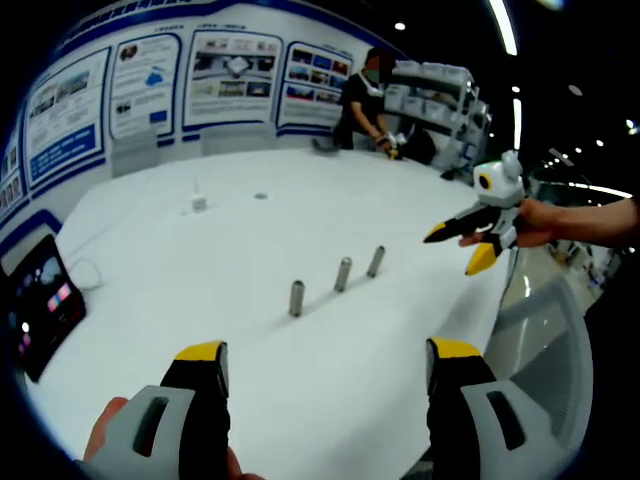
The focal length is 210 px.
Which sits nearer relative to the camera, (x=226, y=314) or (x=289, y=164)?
(x=226, y=314)

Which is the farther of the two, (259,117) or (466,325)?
(259,117)

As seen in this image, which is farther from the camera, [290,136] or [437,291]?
[290,136]

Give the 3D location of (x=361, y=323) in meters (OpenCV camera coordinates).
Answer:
(0.050, 0.105, 0.267)

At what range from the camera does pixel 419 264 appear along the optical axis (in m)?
0.397

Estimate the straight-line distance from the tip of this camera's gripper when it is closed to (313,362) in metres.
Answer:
0.123

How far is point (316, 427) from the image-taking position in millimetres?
150

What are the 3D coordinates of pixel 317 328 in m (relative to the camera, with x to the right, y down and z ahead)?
(-0.008, 0.105, 0.252)

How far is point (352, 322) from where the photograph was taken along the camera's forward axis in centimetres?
26.7

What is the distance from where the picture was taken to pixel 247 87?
62.03 inches

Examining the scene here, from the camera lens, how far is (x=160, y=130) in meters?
1.287

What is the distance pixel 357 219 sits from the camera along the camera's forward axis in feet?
1.672

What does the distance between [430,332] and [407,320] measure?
41mm

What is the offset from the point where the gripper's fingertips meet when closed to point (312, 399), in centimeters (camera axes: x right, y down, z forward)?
(-1.5, 10.0, 6.0)

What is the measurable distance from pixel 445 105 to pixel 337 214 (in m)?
2.415

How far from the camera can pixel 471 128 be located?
2.252 metres

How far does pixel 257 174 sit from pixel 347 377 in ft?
2.195

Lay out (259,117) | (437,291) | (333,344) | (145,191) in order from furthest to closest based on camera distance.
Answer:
(259,117) > (145,191) > (437,291) > (333,344)

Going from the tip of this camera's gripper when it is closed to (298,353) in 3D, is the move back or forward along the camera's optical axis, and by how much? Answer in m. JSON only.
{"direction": "forward", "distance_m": 0.104}

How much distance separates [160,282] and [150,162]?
5.528 feet

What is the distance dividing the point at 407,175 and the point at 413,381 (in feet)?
3.566

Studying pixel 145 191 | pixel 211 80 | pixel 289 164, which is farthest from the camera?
pixel 211 80

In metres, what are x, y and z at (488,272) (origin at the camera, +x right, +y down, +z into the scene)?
(0.414, 0.069, 0.413)

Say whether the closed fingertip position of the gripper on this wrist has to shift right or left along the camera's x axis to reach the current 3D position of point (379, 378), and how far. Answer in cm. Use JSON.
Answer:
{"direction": "right", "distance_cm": 6.0}

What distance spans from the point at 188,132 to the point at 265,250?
194.5cm

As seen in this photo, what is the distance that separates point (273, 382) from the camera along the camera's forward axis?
7.27 inches

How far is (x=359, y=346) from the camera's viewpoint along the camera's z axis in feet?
0.779
